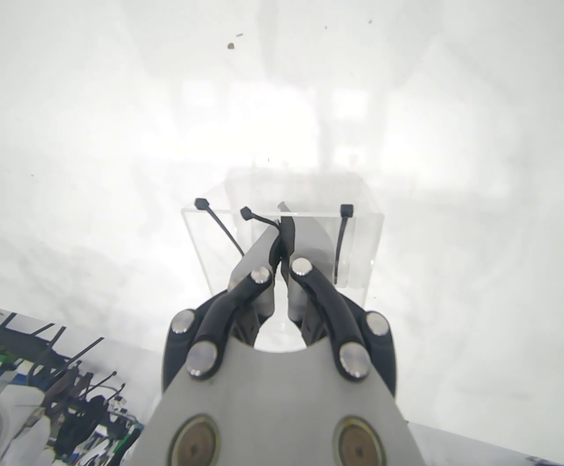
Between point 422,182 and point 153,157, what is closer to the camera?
point 422,182

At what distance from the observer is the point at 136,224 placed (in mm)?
165

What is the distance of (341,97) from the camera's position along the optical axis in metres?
0.094

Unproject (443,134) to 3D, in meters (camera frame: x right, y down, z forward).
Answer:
(0.076, -0.042, 0.095)

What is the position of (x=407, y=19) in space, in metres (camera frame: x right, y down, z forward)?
(0.047, -0.079, 0.076)

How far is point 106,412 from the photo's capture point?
9.857 feet

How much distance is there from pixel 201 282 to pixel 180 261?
0.090 ft

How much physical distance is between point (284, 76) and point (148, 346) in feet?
1.252

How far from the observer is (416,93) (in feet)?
0.290

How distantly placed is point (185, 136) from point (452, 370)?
0.300 metres

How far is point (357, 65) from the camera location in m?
0.086

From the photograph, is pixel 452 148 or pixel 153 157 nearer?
pixel 452 148

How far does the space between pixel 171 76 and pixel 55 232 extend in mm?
211

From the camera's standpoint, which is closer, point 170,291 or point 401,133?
point 401,133

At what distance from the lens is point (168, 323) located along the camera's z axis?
244mm

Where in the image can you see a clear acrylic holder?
(361,238)

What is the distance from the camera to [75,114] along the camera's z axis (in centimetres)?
12.3

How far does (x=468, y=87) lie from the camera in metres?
0.084
